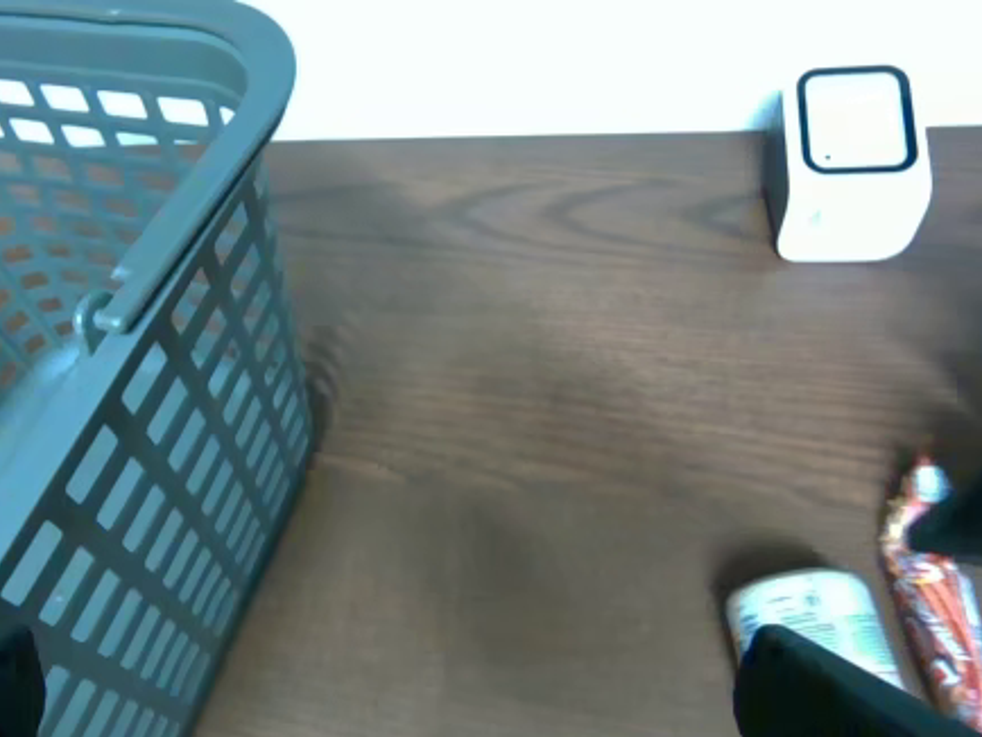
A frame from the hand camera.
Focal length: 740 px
Centering the tool tip on the snack wrapper calls for a sideways translation of 12 inches to the right.
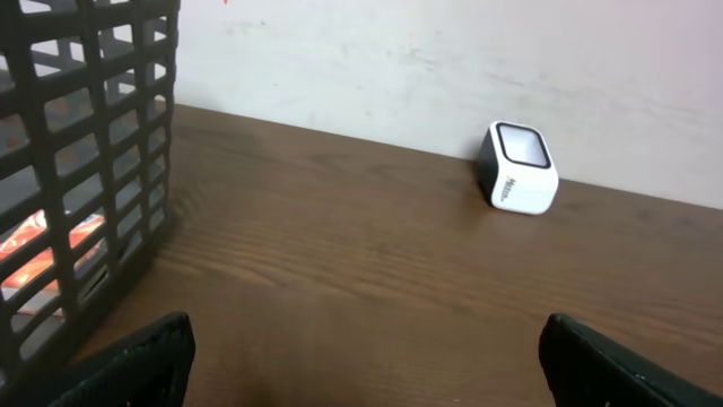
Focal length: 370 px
Centering the tool tip on the basket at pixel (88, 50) calls for a sideways translation of 5 inches to the left.
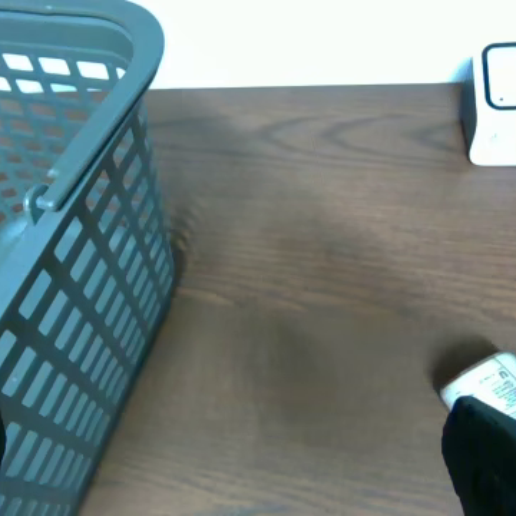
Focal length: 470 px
Centering the tool tip on the bottle calls for a sideways translation of 8 inches to the right.
